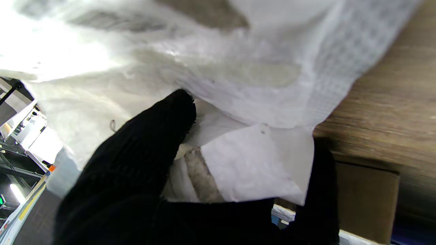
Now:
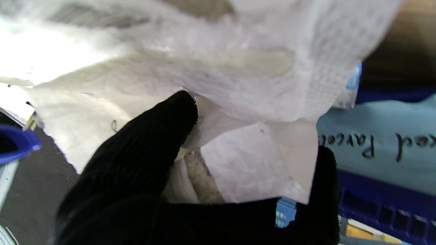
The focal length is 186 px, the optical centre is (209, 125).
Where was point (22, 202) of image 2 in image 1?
out of view
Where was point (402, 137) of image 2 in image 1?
out of view
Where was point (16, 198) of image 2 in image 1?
out of view
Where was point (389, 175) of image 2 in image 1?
out of view
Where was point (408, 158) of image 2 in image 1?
out of view
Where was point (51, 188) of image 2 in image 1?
out of view
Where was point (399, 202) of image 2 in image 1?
out of view
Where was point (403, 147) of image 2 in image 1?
out of view
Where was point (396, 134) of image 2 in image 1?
out of view
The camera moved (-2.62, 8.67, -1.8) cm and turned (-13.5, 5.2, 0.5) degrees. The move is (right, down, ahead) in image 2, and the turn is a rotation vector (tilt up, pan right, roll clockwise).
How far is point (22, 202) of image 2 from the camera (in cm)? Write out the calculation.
Match in image 1: out of view, so can't triangulate
Depth ≈ 70.3 cm
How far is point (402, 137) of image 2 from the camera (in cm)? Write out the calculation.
Match in image 1: out of view, so can't triangulate
Depth ≈ 17.6 cm
